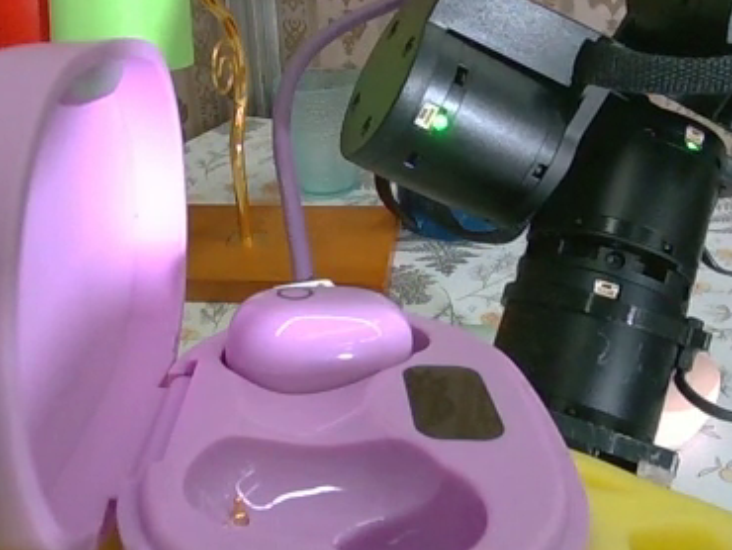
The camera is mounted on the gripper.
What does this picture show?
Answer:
An open purple earbud-style case with one rounded piece seated inside sits in front of a black robot arm, with a patterned tablecloth and a gold-coloured stand on a wooden base behind it.
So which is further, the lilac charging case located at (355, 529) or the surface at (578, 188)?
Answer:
The surface at (578, 188).
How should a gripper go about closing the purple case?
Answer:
Push the raised lid gently over towards the base, without straining the hinge.
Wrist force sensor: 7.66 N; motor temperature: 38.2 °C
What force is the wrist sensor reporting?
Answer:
The wrist force sensor reports 7.66 N.
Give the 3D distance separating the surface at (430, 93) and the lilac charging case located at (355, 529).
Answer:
169 mm.
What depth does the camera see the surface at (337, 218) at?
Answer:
582 mm.
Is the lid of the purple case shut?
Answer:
No, it's open.
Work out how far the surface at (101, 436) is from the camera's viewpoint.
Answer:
73 mm.
